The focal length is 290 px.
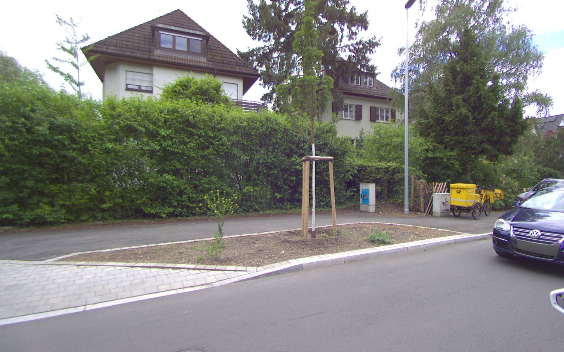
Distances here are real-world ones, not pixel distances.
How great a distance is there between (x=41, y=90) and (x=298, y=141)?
25.6ft

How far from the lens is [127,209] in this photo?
28.7 feet

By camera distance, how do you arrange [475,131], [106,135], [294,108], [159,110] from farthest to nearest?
[475,131]
[159,110]
[106,135]
[294,108]

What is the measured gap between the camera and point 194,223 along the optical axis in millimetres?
8129

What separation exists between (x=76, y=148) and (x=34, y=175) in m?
1.11

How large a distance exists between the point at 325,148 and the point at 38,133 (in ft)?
29.3

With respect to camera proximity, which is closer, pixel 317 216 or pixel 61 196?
pixel 61 196

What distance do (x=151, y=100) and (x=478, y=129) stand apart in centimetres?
1373

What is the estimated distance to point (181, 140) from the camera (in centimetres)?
910

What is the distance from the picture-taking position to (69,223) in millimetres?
7746

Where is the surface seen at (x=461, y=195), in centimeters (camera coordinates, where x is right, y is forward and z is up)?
(637, 1042, -60)

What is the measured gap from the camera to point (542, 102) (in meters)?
17.4

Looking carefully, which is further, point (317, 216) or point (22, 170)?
point (317, 216)

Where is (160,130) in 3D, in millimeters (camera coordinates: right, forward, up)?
(-3696, 8653, 1378)

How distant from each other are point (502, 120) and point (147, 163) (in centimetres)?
1438

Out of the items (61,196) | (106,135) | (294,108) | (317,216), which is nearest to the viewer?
(294,108)

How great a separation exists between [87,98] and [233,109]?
4565mm

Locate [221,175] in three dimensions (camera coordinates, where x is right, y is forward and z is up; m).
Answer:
(-2.16, 9.96, 0.07)

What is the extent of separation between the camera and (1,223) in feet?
24.4

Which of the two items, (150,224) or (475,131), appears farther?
(475,131)

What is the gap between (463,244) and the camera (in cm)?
677

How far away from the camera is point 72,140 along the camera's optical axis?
26.1 feet

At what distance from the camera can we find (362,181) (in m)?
13.4
